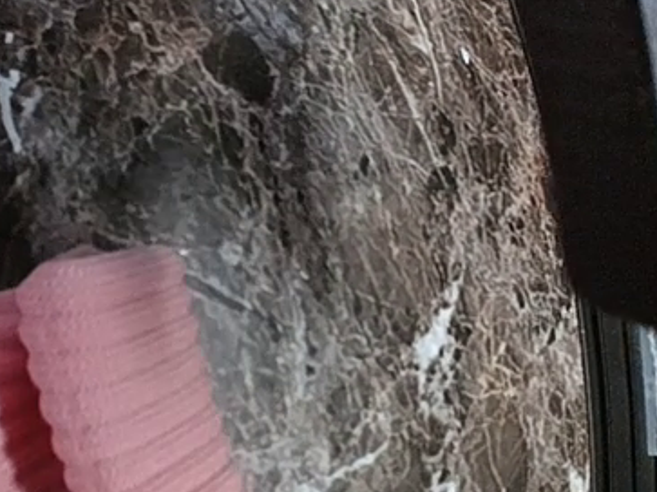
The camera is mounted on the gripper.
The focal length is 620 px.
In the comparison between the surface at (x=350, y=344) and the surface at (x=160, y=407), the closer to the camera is the surface at (x=160, y=407).
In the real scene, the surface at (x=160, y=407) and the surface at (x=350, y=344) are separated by 2.4 inches, point to point.
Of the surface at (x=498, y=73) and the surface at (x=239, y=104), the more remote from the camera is the surface at (x=498, y=73).
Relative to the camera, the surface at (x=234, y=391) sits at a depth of 4.4 inches.
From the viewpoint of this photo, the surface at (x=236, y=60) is 5.0 inches away.
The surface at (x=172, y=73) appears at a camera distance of 4.5 inches.
